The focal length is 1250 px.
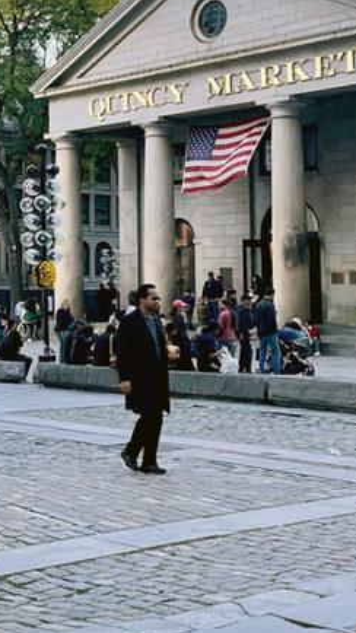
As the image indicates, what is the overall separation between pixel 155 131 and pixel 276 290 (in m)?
7.94

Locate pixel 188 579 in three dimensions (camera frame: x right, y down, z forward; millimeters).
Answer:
(66, 1644, 8028)

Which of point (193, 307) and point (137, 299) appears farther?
point (193, 307)

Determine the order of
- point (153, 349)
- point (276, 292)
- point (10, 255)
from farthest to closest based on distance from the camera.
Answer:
point (10, 255), point (276, 292), point (153, 349)

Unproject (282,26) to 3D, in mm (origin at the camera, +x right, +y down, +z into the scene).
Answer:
(3040, -8409, 35877)

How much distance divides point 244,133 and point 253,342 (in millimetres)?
6039

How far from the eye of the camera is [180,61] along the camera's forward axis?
38.8m

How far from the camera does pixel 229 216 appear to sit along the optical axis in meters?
43.1

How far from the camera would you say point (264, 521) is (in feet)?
33.0

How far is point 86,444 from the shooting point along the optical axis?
593 inches

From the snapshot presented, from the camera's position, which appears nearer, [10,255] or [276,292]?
[276,292]

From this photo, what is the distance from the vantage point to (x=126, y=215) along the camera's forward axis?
45067mm

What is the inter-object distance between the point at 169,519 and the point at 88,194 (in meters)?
57.4

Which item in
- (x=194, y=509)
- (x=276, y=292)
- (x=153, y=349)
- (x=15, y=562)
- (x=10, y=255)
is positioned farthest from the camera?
(x=10, y=255)

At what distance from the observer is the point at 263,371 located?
25352 millimetres

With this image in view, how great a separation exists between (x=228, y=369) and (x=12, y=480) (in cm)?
1754

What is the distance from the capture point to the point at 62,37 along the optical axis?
50.3 meters

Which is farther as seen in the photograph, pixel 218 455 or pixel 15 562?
pixel 218 455

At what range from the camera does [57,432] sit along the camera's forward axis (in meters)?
16.4

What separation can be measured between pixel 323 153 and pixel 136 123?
20.3ft

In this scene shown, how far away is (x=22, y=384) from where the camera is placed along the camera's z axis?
25529 millimetres

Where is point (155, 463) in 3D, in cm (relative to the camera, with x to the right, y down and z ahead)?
(-23, 145, 1262)

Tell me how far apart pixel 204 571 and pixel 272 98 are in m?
28.8
